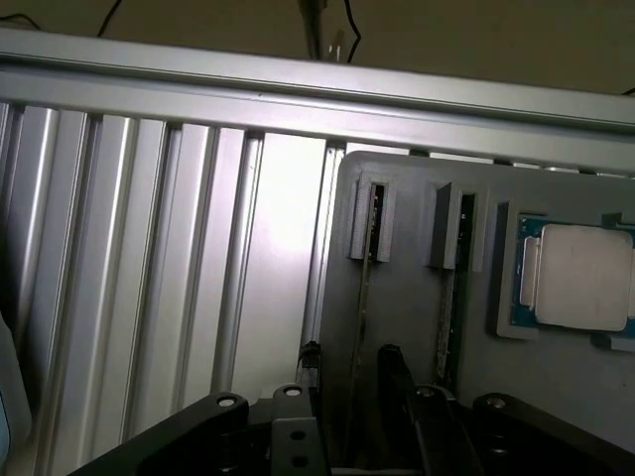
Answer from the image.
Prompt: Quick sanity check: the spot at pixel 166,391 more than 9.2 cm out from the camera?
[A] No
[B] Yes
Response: B

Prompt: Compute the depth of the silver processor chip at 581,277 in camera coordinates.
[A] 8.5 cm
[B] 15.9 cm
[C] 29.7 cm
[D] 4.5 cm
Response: B

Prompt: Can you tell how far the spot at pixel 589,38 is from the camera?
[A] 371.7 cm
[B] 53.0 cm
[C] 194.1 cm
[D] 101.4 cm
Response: D

